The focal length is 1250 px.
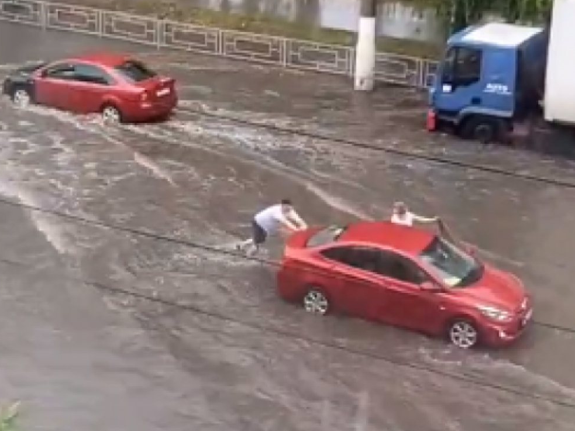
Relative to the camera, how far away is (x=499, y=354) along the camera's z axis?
1464 cm

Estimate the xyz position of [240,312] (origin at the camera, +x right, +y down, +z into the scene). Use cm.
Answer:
(-59, 121, 1558)

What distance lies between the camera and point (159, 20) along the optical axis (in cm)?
2796

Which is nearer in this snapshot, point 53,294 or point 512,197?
point 53,294

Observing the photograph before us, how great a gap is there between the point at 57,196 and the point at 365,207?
4.74 meters

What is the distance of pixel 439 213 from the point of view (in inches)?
747

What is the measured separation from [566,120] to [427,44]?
7978 mm

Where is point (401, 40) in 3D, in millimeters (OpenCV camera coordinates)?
(2650, -4064, 28968)

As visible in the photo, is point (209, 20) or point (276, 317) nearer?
point (276, 317)

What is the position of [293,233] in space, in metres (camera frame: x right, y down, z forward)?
(0.08, 0.23, 16.35)

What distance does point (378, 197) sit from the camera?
19510mm

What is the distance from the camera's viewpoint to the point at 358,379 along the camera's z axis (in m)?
14.0

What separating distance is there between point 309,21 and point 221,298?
1601cm

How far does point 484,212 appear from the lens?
1908 cm

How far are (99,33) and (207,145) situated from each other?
789 cm

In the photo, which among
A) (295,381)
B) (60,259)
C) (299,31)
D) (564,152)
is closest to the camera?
(295,381)

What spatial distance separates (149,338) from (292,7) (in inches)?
729

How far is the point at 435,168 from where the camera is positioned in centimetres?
2087

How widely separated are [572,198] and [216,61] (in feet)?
32.2

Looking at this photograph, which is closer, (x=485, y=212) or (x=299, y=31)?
(x=485, y=212)

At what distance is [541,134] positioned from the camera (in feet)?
71.6

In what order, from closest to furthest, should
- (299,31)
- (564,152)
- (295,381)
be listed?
(295,381)
(564,152)
(299,31)

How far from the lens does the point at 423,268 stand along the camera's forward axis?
1488 cm
